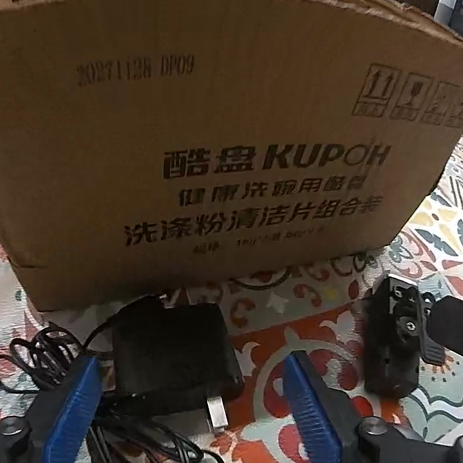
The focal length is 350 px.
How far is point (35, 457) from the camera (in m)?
0.069
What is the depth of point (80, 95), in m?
0.086
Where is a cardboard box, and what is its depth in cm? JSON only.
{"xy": [155, 124], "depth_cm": 10.2}
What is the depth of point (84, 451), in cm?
14.0
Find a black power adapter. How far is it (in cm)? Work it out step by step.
Pixel: (174, 360)
Endpoints: (113, 354), (240, 370)
Apparent span = √((240 − 113)² + (370 − 354)²) = 128 px
Physical span ≈ 5.4 cm
Depth = focal length × physical span ÷ apparent span = 350 × 5.4 ÷ 128 = 14.8 cm
